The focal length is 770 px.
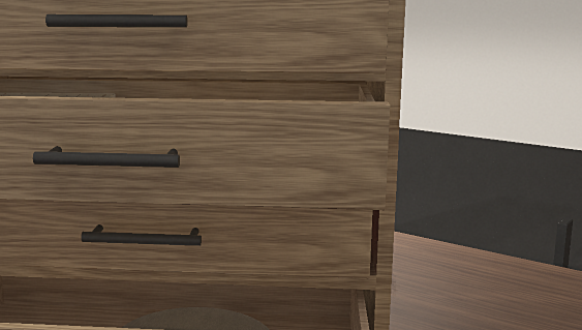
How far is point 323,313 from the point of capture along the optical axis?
3.236 feet

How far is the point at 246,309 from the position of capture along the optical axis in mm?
988

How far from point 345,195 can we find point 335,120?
0.066 meters

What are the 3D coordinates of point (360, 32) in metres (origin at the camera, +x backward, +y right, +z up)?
(-0.690, 0.061, 0.118)

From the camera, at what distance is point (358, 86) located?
907mm

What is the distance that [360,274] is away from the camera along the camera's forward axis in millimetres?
820

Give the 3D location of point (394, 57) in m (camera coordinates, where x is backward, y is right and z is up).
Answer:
(-0.777, 0.103, 0.107)

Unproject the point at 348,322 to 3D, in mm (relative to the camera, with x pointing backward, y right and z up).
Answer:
(-973, 72, -197)

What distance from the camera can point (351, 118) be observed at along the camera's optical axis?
0.657 meters

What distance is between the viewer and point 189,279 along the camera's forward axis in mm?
840

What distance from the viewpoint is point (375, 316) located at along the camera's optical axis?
84.3 cm

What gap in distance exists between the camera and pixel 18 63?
0.705 metres

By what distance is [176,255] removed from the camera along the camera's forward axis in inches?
32.31
